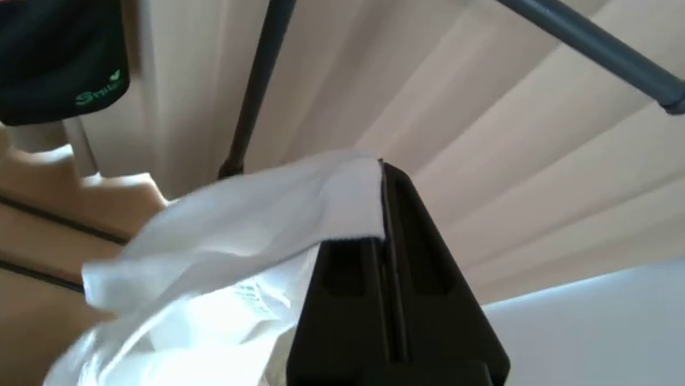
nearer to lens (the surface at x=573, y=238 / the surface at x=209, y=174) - The surface at x=573, y=238.
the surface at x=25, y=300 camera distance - 40 inches.
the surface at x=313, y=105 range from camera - 31 inches.
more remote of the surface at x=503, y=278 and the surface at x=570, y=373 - The surface at x=503, y=278.
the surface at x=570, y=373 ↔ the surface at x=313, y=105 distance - 38 inches.
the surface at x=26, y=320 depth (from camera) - 39 inches.
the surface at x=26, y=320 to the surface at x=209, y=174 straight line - 24 inches.
